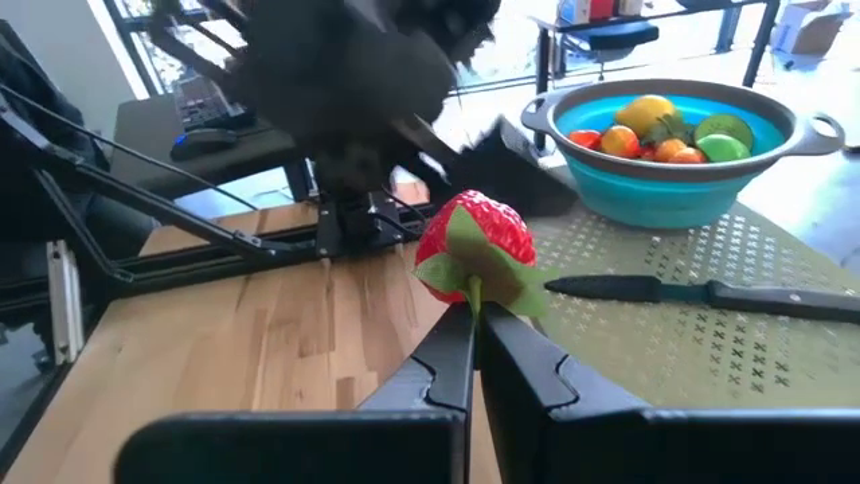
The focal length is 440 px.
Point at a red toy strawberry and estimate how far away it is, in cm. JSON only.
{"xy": [476, 249], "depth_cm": 10.7}
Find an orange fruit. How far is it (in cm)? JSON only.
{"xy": [673, 145], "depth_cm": 37.2}
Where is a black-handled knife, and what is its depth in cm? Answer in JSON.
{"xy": [796, 303], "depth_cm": 28.2}
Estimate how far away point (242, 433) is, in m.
0.033
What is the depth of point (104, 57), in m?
2.736
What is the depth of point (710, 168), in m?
0.293
